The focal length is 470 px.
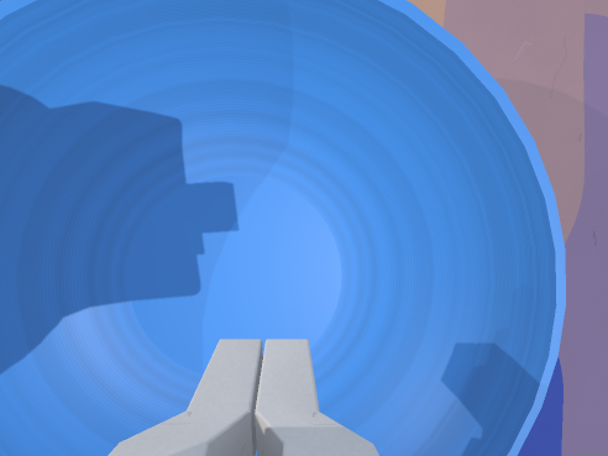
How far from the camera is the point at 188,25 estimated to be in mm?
125

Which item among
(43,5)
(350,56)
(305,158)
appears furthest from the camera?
(305,158)

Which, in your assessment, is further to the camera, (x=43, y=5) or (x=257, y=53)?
(x=257, y=53)

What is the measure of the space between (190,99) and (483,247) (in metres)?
0.103

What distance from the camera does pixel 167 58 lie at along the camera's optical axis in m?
0.132

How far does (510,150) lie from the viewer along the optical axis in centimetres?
12.7

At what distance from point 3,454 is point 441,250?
149 mm

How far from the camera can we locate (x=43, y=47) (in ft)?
0.375

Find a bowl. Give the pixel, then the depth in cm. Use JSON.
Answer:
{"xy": [261, 219], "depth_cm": 16.3}

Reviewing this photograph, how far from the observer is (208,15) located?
123 mm

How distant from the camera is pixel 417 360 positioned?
0.167 m

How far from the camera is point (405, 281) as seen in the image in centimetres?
16.8

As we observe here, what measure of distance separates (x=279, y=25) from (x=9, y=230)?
0.323ft

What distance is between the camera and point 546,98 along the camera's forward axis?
6.84 inches

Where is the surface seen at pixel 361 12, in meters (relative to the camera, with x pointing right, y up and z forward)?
(0.014, 0.054, 0.117)

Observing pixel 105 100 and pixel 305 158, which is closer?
pixel 105 100

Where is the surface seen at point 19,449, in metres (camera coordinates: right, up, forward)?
(-0.086, -0.067, 0.142)

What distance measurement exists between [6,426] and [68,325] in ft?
0.108
